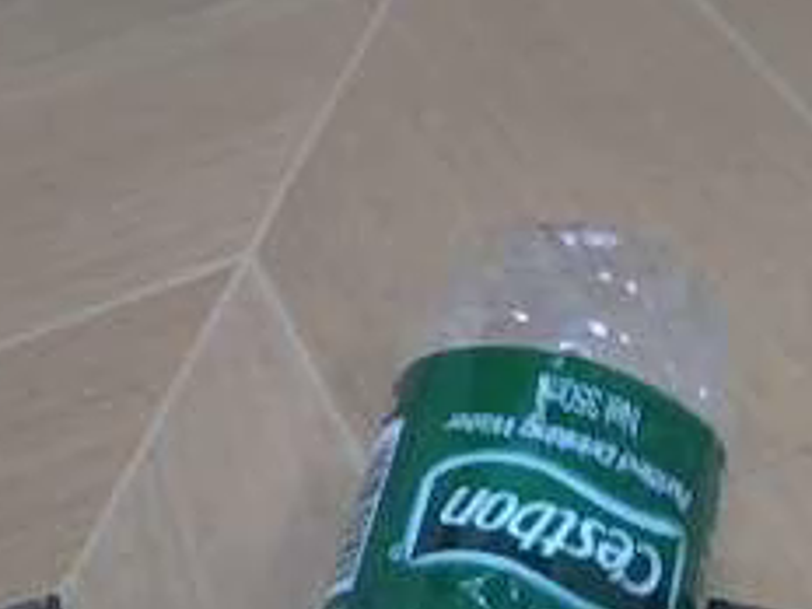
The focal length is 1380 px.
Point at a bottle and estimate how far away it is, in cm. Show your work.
Pixel: (519, 572)
Endpoints: (371, 452), (708, 533)
Size in pixels = sqrt((708 - 371)**2 + (533 - 452)**2) = 347 px
Physical size ~ 5.5 cm
Depth = focal length * physical size / size in pixels = 1380 * 5.5 / 347 = 21.9 cm
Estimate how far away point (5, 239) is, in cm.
32.8
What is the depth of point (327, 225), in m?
0.324
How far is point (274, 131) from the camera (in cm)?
34.4
